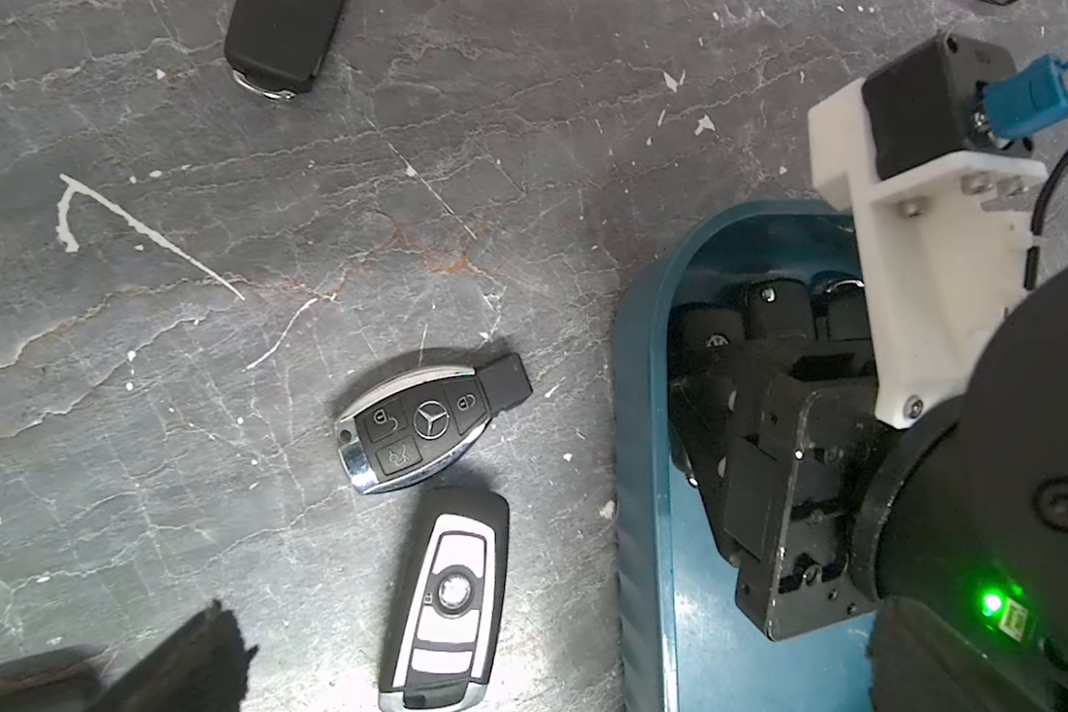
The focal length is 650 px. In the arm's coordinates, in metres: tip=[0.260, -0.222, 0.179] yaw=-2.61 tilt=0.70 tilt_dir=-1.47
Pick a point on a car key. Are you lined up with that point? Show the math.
Car key: pixel (418, 418)
Where the gripper would land if it went straight down: (419, 497)
Gap right in the picture ≈ -0.002 m
Gap up in the picture ≈ 0.027 m
Picture right, in the arm's axes = (cos(yaw), sin(yaw)) = (cos(-2.61), sin(-2.61)) = (-0.862, -0.507)
Picture up, in the arm's axes = (-sin(yaw), cos(yaw)) = (0.507, -0.862)
Move = gap right · picture right + gap up · picture up = -0.002 · (-0.862, -0.507) + 0.027 · (0.507, -0.862) = (0.015, -0.022) m
New position = tip + move = (0.260, -0.222) + (0.015, -0.022) = (0.275, -0.244) m
Length of the move = √(0.015² + (-0.022)²) = 0.027 m
Lined up (within 0.02 m)? 0.027 ≥ 0.02, so no
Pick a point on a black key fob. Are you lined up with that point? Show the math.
Black key fob: pixel (289, 1)
Where the gripper would land if it went straight down: (419, 497)
Gap right in the picture ≈ -0.052 m
Gap up in the picture ≈ 0.168 m
Picture right, in the arm's axes = (cos(yaw), sin(yaw)) = (cos(-2.61), sin(-2.61)) = (-0.862, -0.507)
Picture up, in the arm's axes = (-sin(yaw), cos(yaw)) = (0.507, -0.862)
Move = gap right · picture right + gap up · picture up = -0.052 · (-0.862, -0.507) + 0.168 · (0.507, -0.862) = (0.130, -0.118) m
New position = tip + move = (0.260, -0.222) + (0.130, -0.118) = (0.390, -0.340) m
Length of the move = √(0.130² + (-0.118)²) = 0.176 m
Lined up (within 0.02 m)? 0.176 ≥ 0.02, so no
